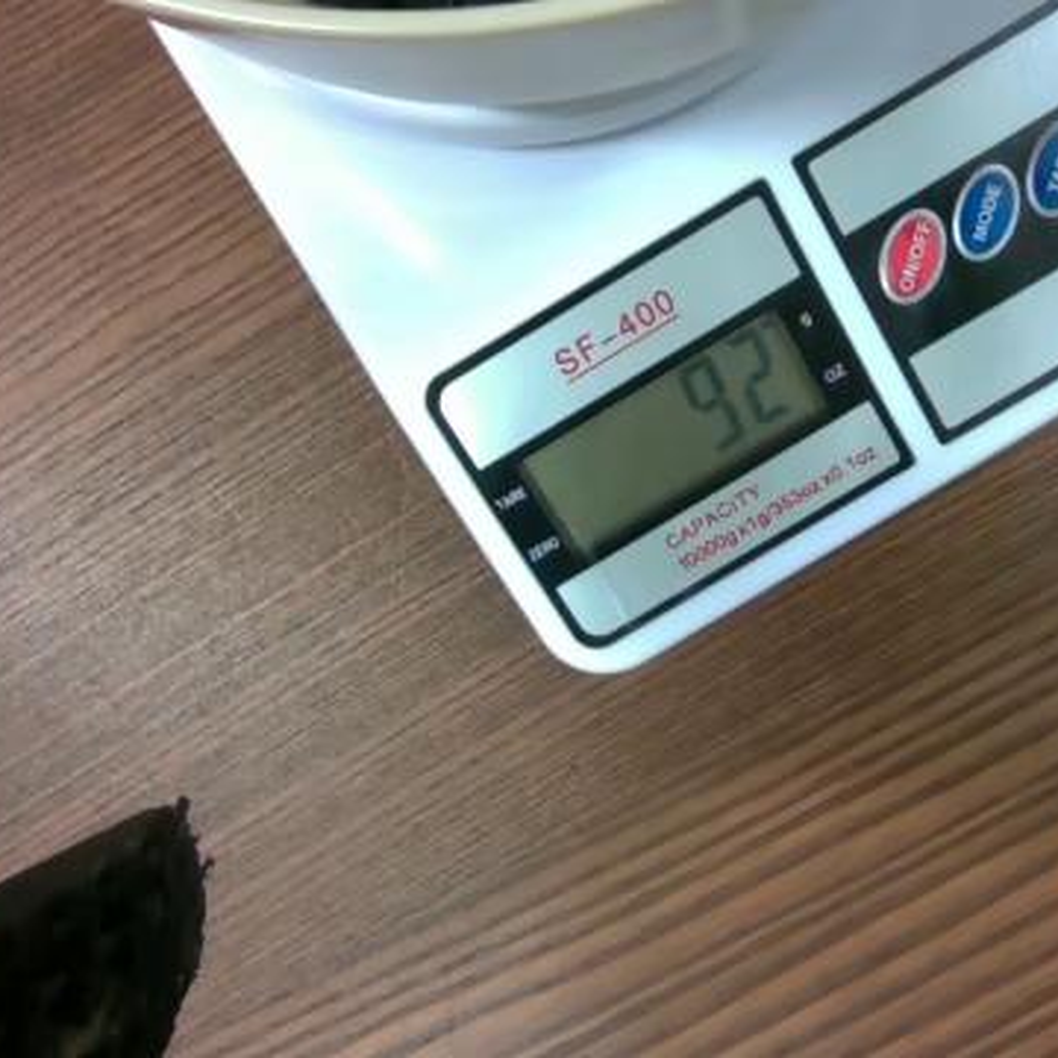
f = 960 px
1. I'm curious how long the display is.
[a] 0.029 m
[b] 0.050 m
b
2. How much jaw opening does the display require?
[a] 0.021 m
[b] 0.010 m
a
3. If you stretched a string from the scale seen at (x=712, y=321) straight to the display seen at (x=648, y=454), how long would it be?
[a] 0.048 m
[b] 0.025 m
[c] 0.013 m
b
